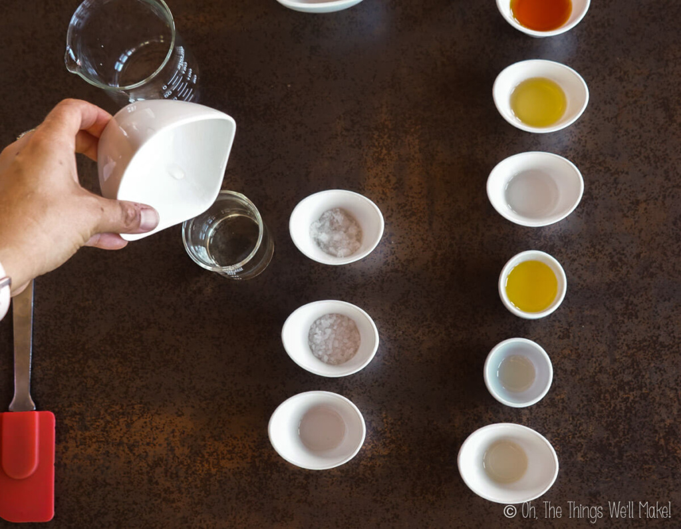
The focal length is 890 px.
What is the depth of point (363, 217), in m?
0.676
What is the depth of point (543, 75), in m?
0.686
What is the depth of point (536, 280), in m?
0.676
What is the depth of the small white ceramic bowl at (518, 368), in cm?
68.3
